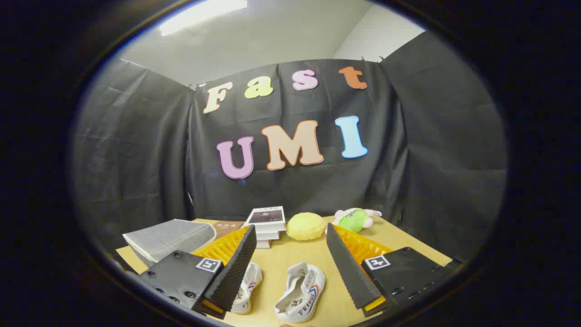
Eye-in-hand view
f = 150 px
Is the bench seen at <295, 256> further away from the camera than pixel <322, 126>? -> no
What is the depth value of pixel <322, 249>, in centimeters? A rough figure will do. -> Around 47 cm.
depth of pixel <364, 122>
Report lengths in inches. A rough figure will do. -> About 35 in from the camera.
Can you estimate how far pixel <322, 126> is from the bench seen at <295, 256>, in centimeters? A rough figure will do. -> ~89 cm
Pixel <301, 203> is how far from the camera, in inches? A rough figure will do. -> It's 39 in away.
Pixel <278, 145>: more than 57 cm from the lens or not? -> yes
